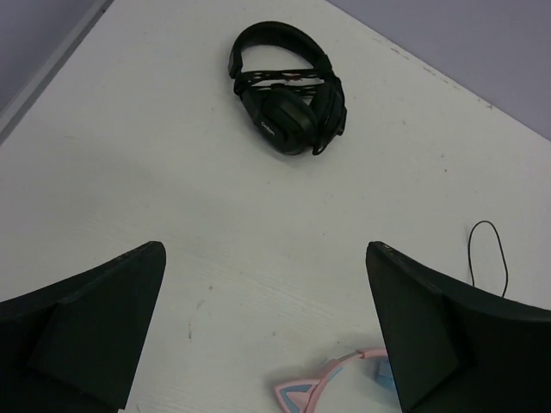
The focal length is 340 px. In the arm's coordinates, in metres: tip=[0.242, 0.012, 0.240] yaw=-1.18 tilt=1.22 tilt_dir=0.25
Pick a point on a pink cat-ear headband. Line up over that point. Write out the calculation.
Pink cat-ear headband: at (297, 396)
Where the gripper would land: (195, 290)
Error right in the image ≈ 0.114 m
Error up in the image ≈ -0.112 m
Image right, in the arm's axes = (cos(yaw), sin(yaw)) = (cos(-1.18), sin(-1.18)) = (0.381, -0.925)
Image up, in the arm's axes = (-sin(yaw), cos(yaw)) = (0.925, 0.381)
Move = error right * image right + error up * image up = 0.114 * (0.381, -0.925) + (-0.112) * (0.925, 0.381) = (-0.060, -0.148) m
New position = tip + move = (0.242, 0.012) + (-0.060, -0.148) = (0.182, -0.136) m
Distance to move = sqrt((-0.060)^2 + (-0.148)^2) = 0.160 m
Lined up already (within 0.02 m)? 0.160 >= 0.02, so no
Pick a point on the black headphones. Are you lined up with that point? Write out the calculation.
Black headphones: at (294, 125)
Where the gripper would land: (195, 290)
Error right in the image ≈ 0.097 m
Error up in the image ≈ 0.195 m
Image right, in the arm's axes = (cos(yaw), sin(yaw)) = (cos(-1.18), sin(-1.18)) = (0.381, -0.925)
Image up, in the arm's axes = (-sin(yaw), cos(yaw)) = (0.925, 0.381)
Move = error right * image right + error up * image up = 0.097 * (0.381, -0.925) + 0.195 * (0.925, 0.381) = (0.217, -0.015) m
New position = tip + move = (0.242, 0.012) + (0.217, -0.015) = (0.459, -0.003) m
Distance to move = sqrt(0.217^2 + (-0.015)^2) = 0.218 m
Lined up (within 0.02 m)? 0.218 >= 0.02, so no
